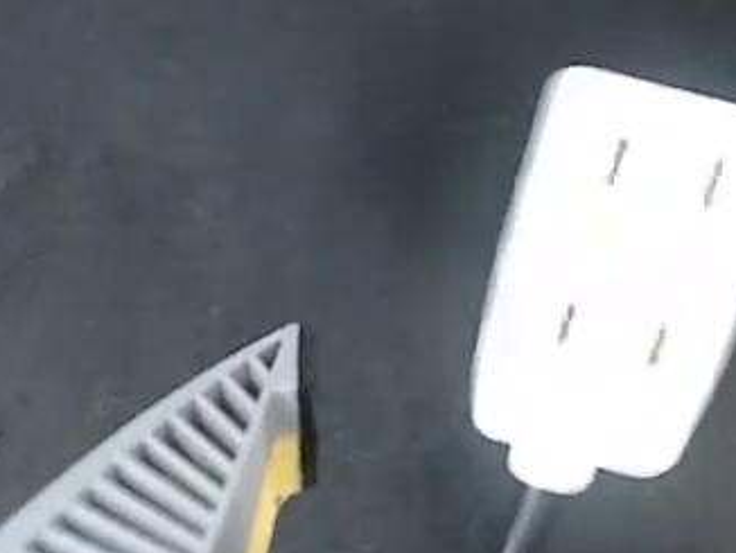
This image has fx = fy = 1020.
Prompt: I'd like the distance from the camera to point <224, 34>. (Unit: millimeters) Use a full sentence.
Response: The camera sees point <224, 34> at a depth of 143 mm.

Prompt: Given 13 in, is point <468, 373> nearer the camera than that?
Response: yes

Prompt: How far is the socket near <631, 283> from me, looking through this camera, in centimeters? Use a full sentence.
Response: Measured from the camera, the socket near <631, 283> is 13.7 cm away.

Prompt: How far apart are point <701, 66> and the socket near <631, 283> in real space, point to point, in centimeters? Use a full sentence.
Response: A string stretched from point <701, 66> to the socket near <631, 283> would measure 3.2 cm.

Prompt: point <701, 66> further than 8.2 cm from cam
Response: yes

